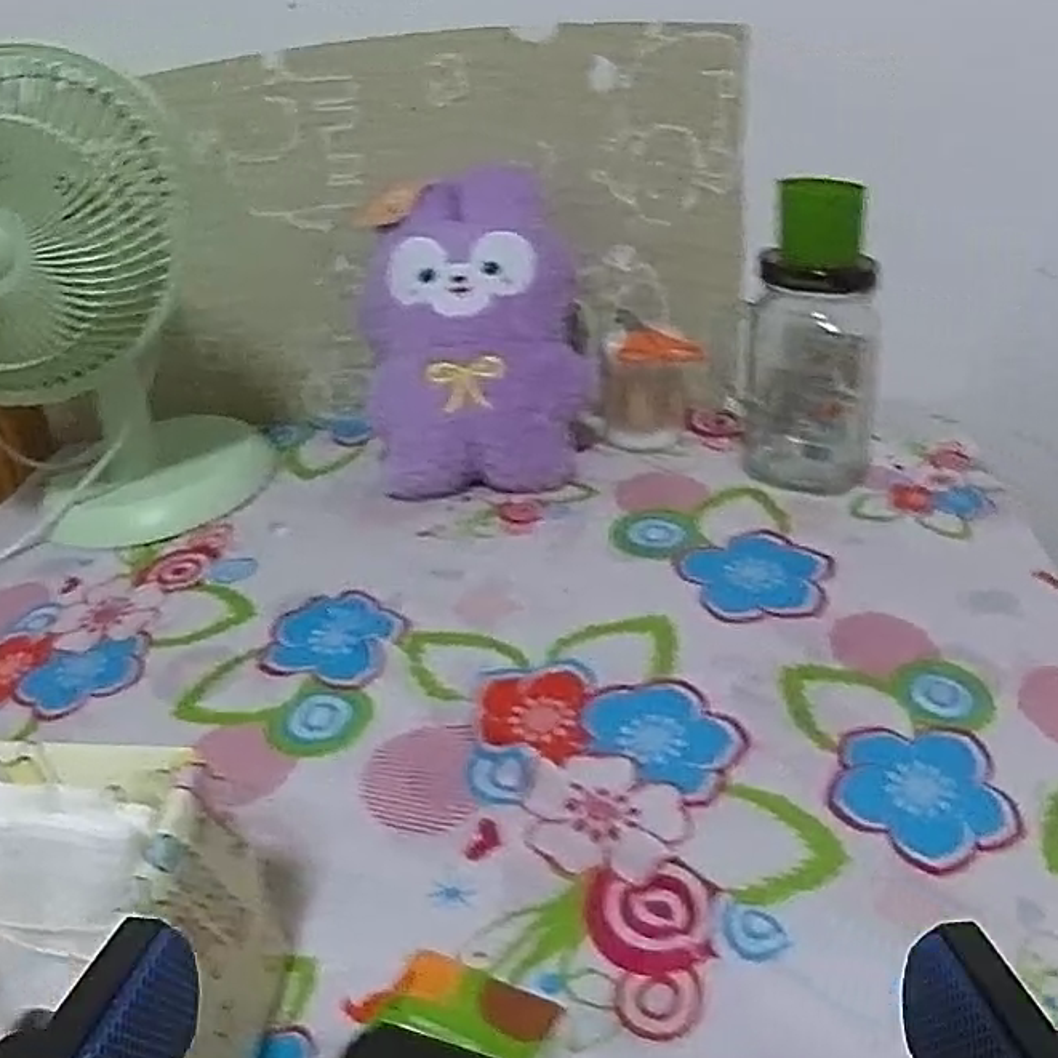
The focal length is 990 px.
Operator: Which way should the camera turn, right or left, for the green desk fan to leave the frame before whatever is at the centre of the current view does?
Robot: Right.
Operator: Viewed from the camera, which direction does the green desk fan move if it trades places with the purple plush: left or right?
Robot: Right.
Operator: If I add a logo on one half, which half keeps it off the part of the white folded cloth near (45,852), left or right?
Robot: Right.
